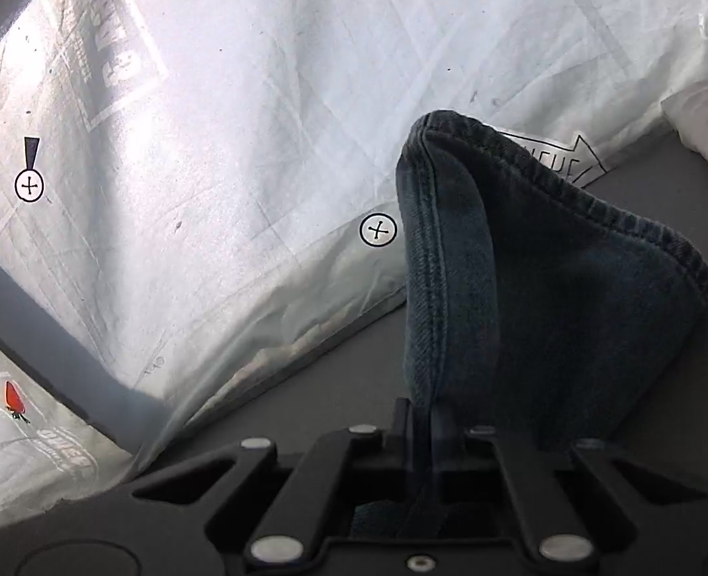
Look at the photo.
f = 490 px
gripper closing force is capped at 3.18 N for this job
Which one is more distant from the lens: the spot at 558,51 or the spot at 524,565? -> the spot at 558,51
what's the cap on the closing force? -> the closing force is capped at 3.18 N.
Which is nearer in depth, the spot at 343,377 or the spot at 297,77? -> the spot at 297,77
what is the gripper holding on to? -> a piece of dark blue denim is held between the gripper's jaws.
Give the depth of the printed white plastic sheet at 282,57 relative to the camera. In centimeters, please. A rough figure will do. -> 31 cm
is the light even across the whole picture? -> no, bright at upper left, darker lower down
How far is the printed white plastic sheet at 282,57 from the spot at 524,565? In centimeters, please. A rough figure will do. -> 33 cm
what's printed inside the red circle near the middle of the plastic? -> the circle is black, with a cross in it
